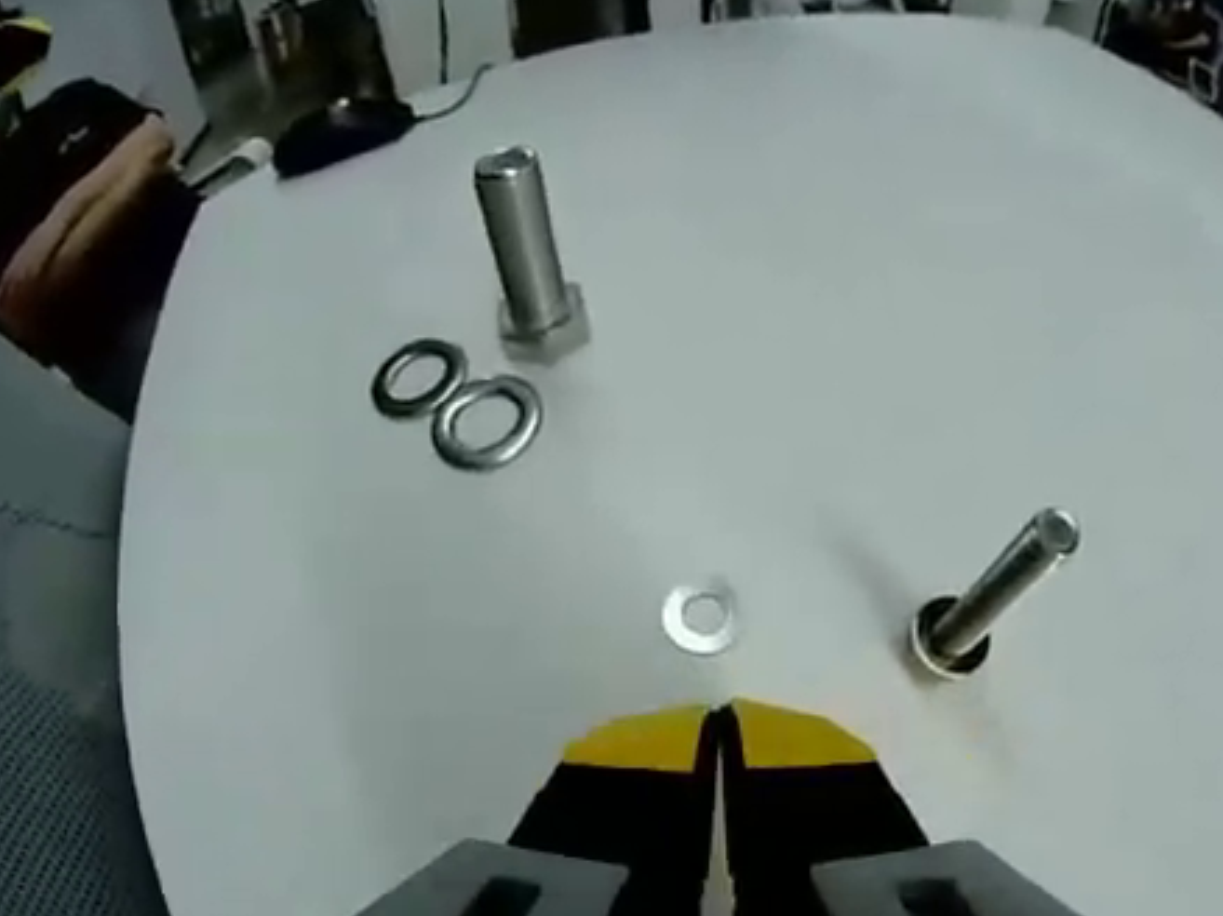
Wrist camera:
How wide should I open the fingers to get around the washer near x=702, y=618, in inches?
0.7

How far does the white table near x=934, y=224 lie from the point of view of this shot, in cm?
24.1

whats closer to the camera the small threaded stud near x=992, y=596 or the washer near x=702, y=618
small threaded stud

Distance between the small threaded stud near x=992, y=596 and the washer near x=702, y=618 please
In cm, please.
6.9

